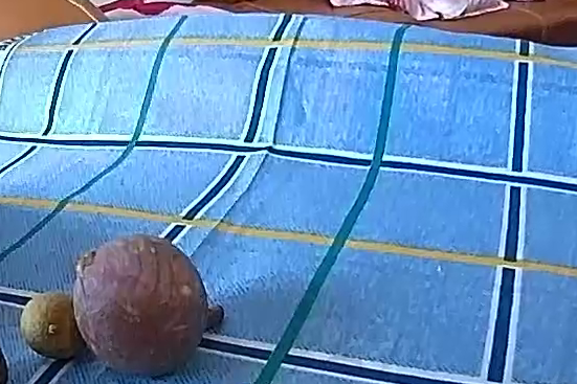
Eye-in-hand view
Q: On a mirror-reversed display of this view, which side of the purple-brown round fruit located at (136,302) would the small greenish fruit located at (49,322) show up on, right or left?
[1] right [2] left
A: 1
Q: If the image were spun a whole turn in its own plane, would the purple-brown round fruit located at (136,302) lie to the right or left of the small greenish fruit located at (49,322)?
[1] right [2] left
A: 1
